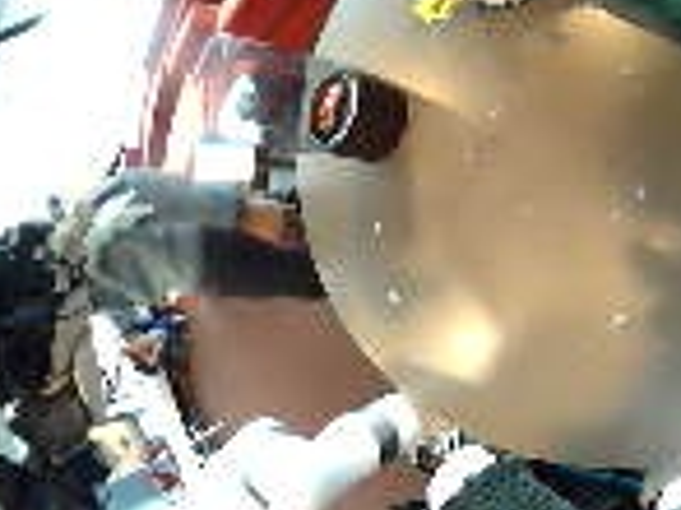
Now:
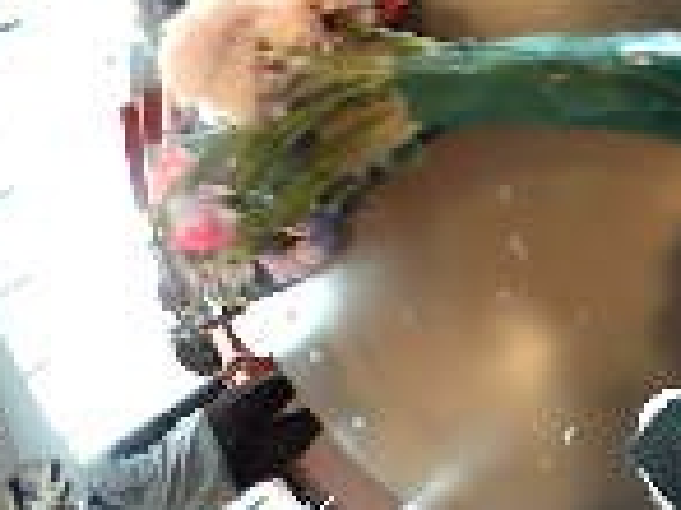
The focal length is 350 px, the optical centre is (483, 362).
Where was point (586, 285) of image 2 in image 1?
[671, 224]
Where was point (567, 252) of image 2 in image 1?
[668, 204]
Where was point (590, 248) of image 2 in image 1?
out of view
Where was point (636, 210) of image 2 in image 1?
out of view
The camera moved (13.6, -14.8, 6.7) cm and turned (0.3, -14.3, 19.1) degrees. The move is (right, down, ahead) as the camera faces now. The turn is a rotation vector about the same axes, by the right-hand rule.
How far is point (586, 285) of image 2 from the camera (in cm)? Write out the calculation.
In image 1: (671, 224)
Lens distortion: too large to triangulate
Depth by eye ≈ 17.8 cm
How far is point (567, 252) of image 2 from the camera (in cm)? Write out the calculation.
In image 1: (668, 204)
Lens distortion: too large to triangulate
Depth by eye ≈ 17.6 cm
